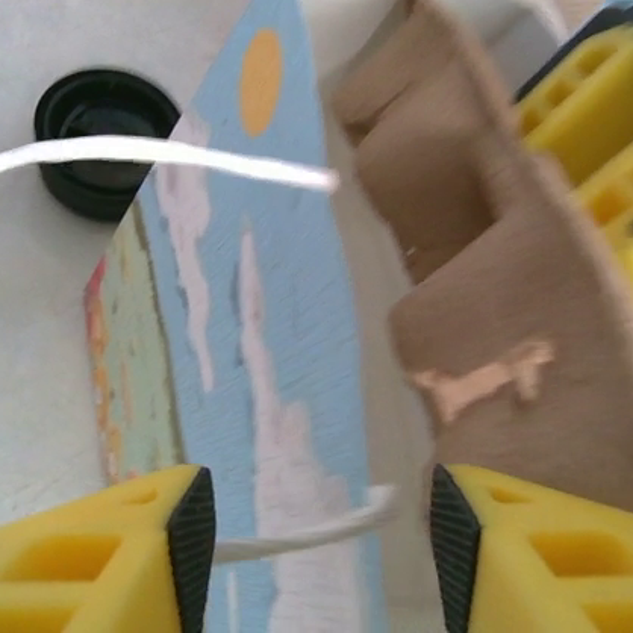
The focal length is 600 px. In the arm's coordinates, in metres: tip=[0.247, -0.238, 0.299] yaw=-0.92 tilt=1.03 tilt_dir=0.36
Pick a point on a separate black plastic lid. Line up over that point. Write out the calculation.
Separate black plastic lid: at (100, 102)
Where the gripper would land: (88, 570)
Error right in the image ≈ -0.047 m (measured in the arm's xy plane; from this camera angle, the point appears right of the landing spot)
Error up in the image ≈ 0.267 m
Image right, in the arm's axes = (cos(yaw), sin(yaw)) = (cos(-0.92), sin(-0.92)) = (0.606, -0.796)
Image up, in the arm's axes = (-sin(yaw), cos(yaw)) = (0.796, 0.606)
Move = error right * image right + error up * image up = -0.047 * (0.606, -0.796) + 0.267 * (0.796, 0.606) = (0.184, 0.199) m
Goal = tip + move = (0.247, -0.238) + (0.184, 0.199) = (0.431, -0.039) m
Distance to move = sqrt(0.184^2 + 0.199^2) = 0.271 m
Lined up before the move (within 0.02 m)? 0.271 >= 0.02, so no
